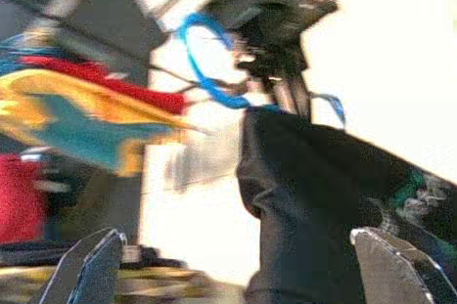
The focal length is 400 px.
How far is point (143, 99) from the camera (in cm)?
107.3
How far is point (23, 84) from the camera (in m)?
0.948
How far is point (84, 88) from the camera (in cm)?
97.6
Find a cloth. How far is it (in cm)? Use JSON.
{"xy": [92, 72], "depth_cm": 99.6}
